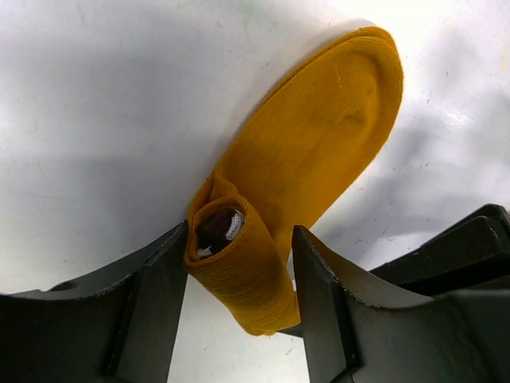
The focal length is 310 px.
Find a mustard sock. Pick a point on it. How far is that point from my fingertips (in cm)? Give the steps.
Where the fingertips would meet: at (241, 230), depth: about 14.9 cm
Mustard sock: at (324, 121), depth: about 16.0 cm
Forward = object depth - fingertip depth = 16.0 - 14.9 = 1.1 cm
Right of the fingertips: about 4.2 cm
Down from the fingertips: about -5.5 cm
Distance = sqrt(forward^2 + right^2 + down^2) = sqrt(1.1^2 + 4.2^2 + (-5.5)^2) = 7.0 cm
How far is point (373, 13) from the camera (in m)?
0.153
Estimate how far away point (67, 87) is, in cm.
10.3
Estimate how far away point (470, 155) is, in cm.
27.1
